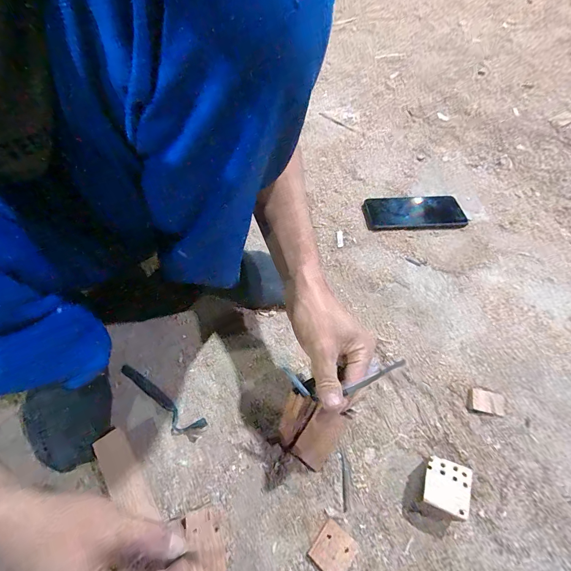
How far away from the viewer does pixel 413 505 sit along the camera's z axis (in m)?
0.351

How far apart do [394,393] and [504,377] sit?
0.146 m

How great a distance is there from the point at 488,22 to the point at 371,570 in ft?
6.823

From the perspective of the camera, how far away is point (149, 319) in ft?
1.598

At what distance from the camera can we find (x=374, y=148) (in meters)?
0.786

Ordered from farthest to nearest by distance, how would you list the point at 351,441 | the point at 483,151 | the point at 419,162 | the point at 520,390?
the point at 483,151, the point at 419,162, the point at 520,390, the point at 351,441

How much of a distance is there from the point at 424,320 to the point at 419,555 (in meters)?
0.278

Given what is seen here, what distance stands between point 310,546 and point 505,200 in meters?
0.703

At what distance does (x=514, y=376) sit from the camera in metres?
0.438

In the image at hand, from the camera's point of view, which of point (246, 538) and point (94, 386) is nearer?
point (246, 538)

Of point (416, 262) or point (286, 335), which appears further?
point (416, 262)

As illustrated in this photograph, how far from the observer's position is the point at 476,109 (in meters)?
0.991

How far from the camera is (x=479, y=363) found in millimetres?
447

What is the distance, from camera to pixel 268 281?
1.622ft

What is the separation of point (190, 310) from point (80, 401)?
0.185 m

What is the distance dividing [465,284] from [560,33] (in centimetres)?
164.6

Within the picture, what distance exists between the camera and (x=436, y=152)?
79.3 centimetres

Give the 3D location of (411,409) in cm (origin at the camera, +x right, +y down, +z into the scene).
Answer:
(15.2, 15.3, 40.7)

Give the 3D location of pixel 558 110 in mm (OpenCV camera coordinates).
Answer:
(773, -498, 982)

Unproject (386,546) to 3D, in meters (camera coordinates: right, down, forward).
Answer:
(0.098, 0.261, 0.328)

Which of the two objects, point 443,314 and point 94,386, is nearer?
point 94,386

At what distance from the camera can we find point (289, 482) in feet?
1.179

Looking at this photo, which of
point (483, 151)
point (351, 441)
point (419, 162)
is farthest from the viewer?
point (483, 151)
